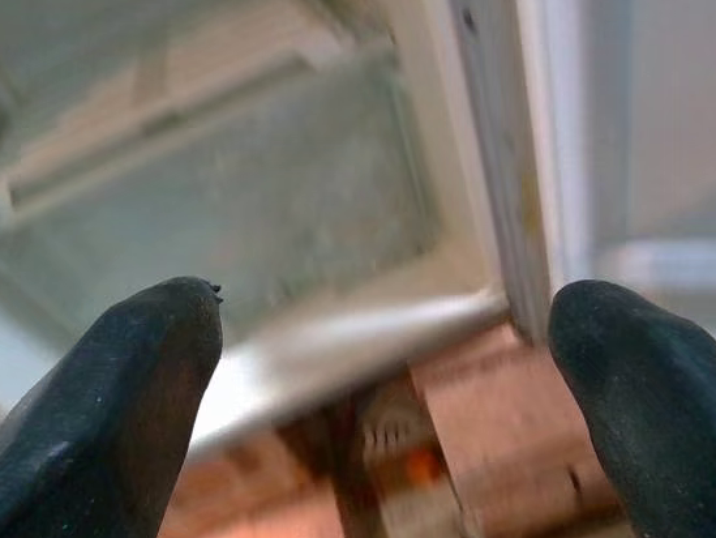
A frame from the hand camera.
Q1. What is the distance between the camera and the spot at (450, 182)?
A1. 17.9 in.

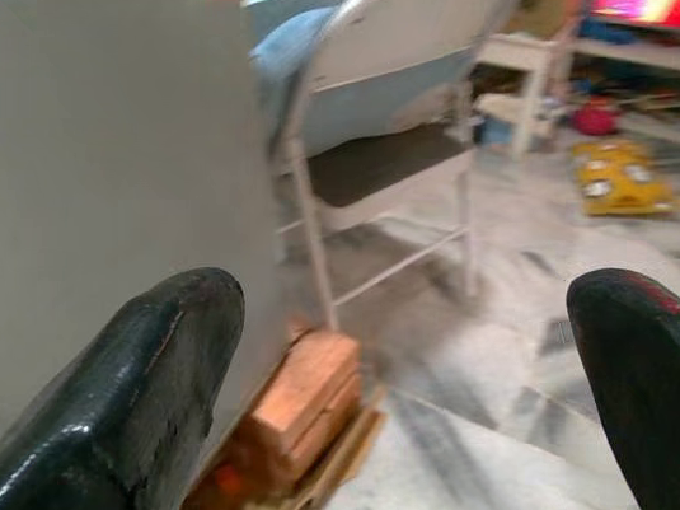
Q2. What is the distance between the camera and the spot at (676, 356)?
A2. 2.6 in.

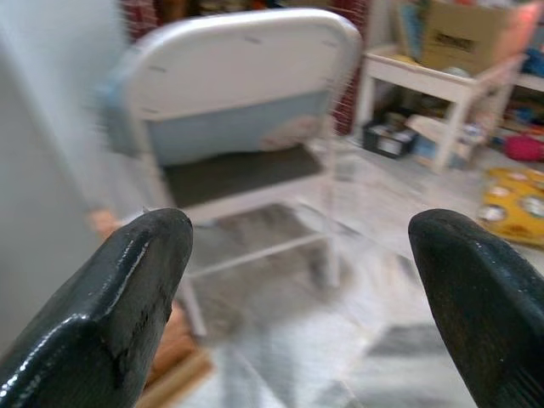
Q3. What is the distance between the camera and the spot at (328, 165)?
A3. 32.3 in.

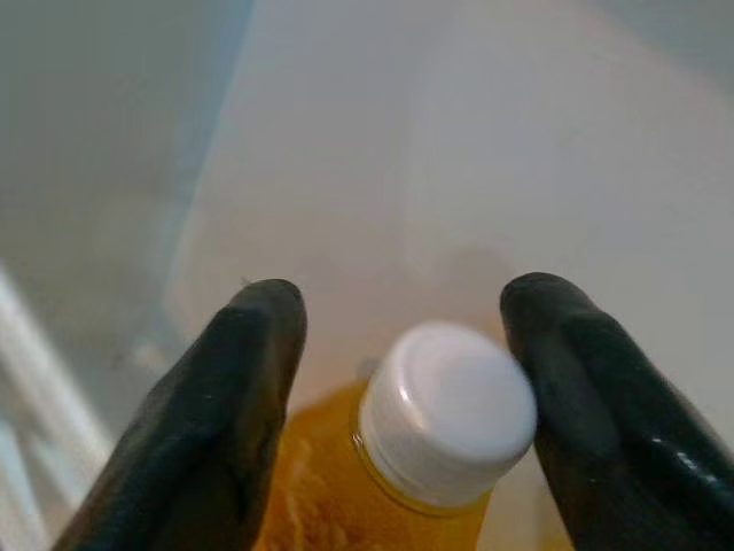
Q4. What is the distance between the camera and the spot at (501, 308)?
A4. 3.9 in.

